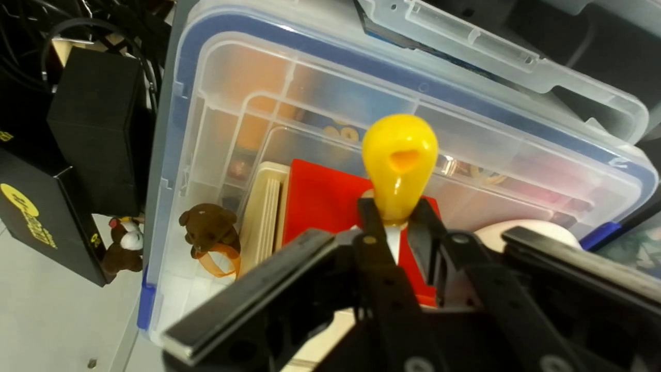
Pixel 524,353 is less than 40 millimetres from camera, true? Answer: nope
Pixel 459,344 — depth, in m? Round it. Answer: 0.08 metres
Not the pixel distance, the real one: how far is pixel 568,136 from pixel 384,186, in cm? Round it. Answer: 19 centimetres
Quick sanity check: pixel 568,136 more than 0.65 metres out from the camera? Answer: nope
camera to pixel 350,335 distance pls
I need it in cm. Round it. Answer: 9 centimetres
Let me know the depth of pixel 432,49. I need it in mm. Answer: 292 millimetres
